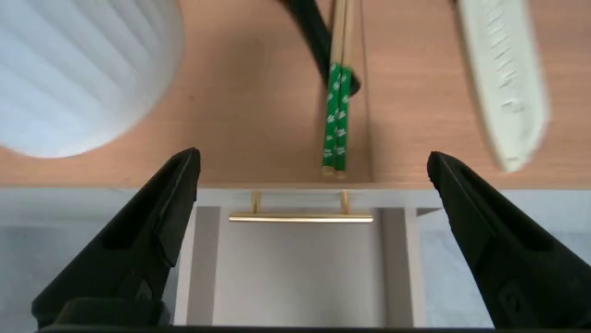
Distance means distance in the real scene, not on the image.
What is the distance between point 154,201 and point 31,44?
94 mm

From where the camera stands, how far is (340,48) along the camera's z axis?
0.764 feet

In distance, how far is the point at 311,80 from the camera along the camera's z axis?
243 mm

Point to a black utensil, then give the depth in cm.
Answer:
(309, 37), 23.6 cm

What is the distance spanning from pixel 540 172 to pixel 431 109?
9.0 cm

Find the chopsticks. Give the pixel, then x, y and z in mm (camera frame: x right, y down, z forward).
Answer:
[337, 102], at (30, -45, 213)

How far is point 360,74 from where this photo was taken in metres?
0.245

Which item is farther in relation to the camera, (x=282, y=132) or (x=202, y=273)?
(x=202, y=273)

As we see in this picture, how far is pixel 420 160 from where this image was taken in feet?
0.724

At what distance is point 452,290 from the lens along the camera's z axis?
89.7 cm

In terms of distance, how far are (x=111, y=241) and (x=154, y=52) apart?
0.138 meters

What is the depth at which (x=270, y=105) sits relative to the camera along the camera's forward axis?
0.235m

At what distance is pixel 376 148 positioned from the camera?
0.733 feet

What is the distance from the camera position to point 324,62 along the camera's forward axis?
9.14 inches

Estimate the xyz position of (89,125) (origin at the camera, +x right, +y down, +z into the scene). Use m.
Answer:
(-0.122, -0.024, 0.177)

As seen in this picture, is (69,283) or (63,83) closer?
(69,283)

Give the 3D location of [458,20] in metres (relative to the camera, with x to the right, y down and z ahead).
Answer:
(0.142, -0.127, 0.262)

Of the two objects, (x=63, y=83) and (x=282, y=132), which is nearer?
(x=63, y=83)

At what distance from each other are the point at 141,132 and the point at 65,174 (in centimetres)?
6.2

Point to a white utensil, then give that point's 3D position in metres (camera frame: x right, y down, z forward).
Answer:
(504, 83), at (0.160, -0.063, 0.230)
